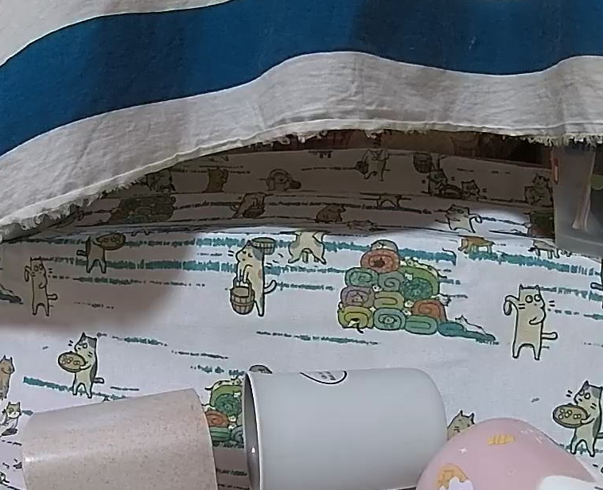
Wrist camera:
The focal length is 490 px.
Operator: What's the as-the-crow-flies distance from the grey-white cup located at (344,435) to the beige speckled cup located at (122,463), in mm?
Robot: Around 114 mm, point to point.
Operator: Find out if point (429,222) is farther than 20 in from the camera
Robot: No
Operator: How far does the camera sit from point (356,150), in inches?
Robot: Roughly 18.4 in from the viewpoint.
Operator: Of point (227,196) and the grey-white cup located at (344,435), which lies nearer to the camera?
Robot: It's the grey-white cup located at (344,435).
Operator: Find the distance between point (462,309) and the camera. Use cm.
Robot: About 31.3 cm.
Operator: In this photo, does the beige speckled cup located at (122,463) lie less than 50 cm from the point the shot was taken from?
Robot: Yes
